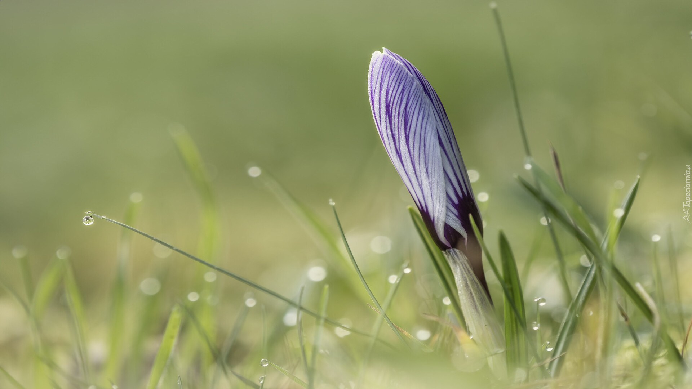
the crocus flower bud at column 434, row 184 depth from viewpoint (centimeters): 11.1
sensor-to-pale green sheath at stem base distance (centimeters): 11.3
true distance the curved blade of grass at column 234, row 277 to the pale green sheath at stem base at column 478, row 311 (centimeters): 4.4
viewer distance to the curved blade of grass at column 234, row 277 (centimeters): 11.2
Euclidean the spot at column 421, row 181–the crocus flower bud at column 434, row 184 (centimeters): 0.2
the spot at column 453, row 241 camera depth (centimeters): 11.4
the spot at column 431, row 197 depth estimate (centimeters): 11.2
measured depth of the spot at column 394, row 64 (centimeters): 10.8
